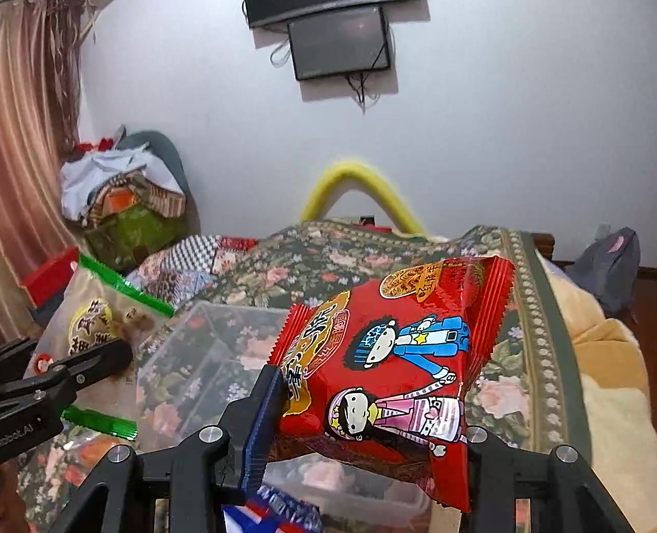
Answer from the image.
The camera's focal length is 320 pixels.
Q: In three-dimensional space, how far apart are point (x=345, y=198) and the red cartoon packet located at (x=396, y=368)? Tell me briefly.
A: approx 1.407 m
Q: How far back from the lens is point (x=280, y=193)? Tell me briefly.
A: Depth: 1.521 m.
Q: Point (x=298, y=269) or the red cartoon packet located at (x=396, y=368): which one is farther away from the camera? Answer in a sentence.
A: It would be point (x=298, y=269).
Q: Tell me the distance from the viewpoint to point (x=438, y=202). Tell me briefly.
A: Approximately 1.346 m.
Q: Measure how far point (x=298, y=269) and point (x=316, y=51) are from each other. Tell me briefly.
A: Around 1.050 m.
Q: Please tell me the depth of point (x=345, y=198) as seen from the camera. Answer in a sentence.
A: The camera is 1.447 m from point (x=345, y=198).
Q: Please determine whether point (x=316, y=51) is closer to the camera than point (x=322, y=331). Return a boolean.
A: False
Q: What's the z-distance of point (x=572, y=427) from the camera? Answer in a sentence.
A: It's roughly 0.188 m from the lens.
